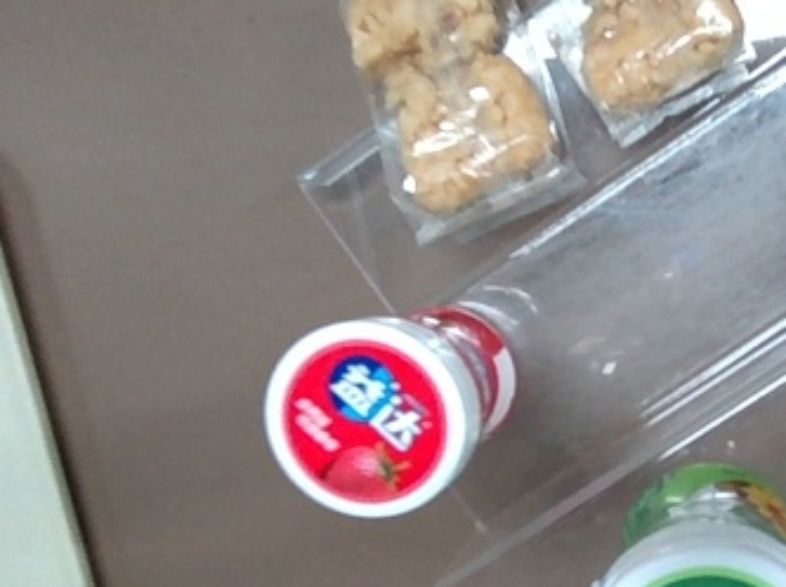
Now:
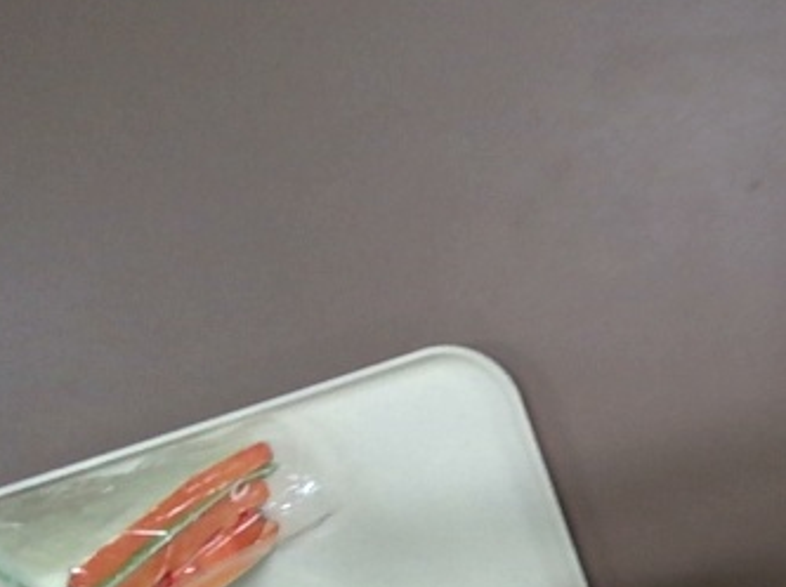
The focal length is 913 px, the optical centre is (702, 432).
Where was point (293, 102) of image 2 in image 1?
out of view
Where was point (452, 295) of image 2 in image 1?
out of view
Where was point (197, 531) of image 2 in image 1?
out of view
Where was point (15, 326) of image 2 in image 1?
out of view
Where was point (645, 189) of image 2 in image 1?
[138, 5]
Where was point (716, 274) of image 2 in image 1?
[203, 107]
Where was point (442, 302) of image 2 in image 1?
out of view
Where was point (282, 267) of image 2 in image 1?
out of view
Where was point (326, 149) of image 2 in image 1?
out of view
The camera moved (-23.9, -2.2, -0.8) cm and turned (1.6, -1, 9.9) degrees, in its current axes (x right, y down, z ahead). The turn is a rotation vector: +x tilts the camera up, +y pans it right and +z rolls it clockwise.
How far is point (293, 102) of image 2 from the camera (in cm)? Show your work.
Match in image 1: out of view, so can't triangulate
Estimated depth ~ 40.1 cm
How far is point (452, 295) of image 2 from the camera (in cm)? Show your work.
Match in image 1: out of view, so can't triangulate
Estimated depth ~ 41.4 cm
